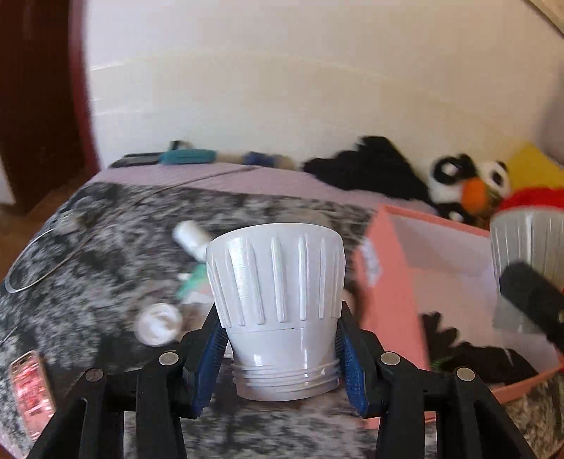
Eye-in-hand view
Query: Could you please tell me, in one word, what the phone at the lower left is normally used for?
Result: Communication
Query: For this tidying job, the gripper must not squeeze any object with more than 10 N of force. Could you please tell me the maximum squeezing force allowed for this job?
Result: The maximum squeezing force allowed is 10 N.
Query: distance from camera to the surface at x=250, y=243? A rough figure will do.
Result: 0.08 meters
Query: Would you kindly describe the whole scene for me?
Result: A gripper with two dark fingers is holding a ribbed, cup-like container above a bed or similar surface covered with patterned fabric. An open box with dark cloth inside stands on the right, with a panda soft toy behind it. A phone, a cable and several small items lie around on the fabric, and a plain wall is in the background.
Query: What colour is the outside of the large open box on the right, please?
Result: The outside of the box is pink.
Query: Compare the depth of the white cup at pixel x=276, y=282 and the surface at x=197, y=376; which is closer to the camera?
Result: the surface at x=197, y=376
